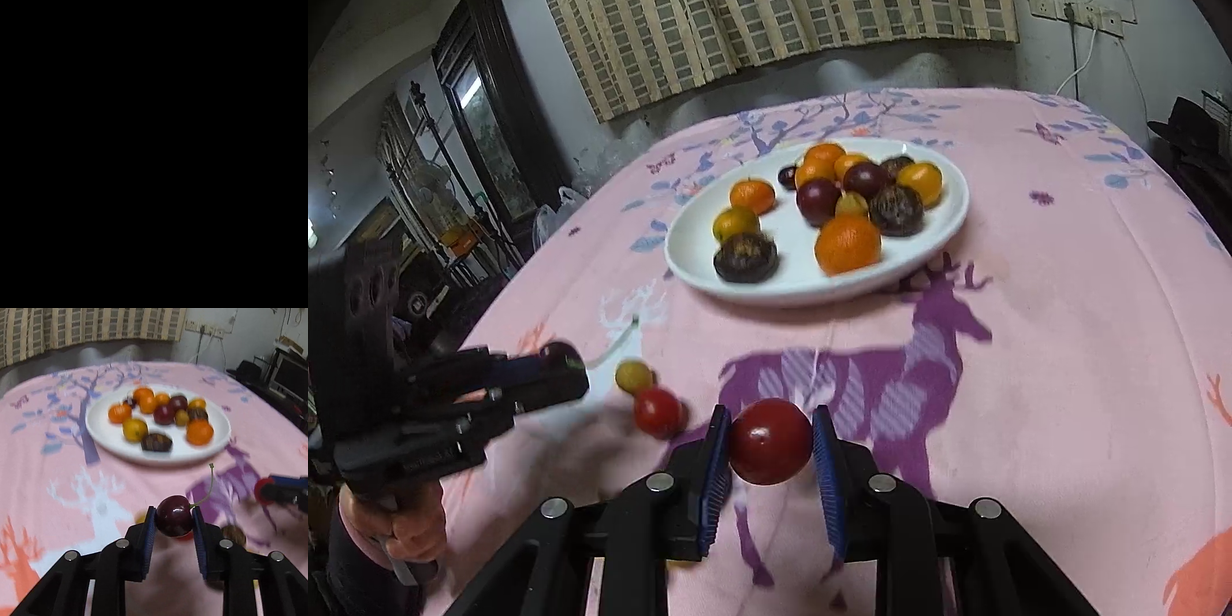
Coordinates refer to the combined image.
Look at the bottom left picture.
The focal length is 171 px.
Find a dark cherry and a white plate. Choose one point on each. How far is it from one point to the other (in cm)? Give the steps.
Dark cherry: pixel (173, 519), depth ≈ 10.5 cm
White plate: pixel (203, 454), depth ≈ 21.7 cm
Difference in the image plane ≈ 6.5 cm
Depth difference = 21.7 - 10.5 = 11.2 cm
Total distance = √(difference in the image plane² + depth difference²) = √(6.5² + 11.2²) = 12.9 cm
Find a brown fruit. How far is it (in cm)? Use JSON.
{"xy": [234, 534], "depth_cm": 15.8}
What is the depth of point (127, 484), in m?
0.206
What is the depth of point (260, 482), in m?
0.167
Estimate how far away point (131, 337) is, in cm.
74.4
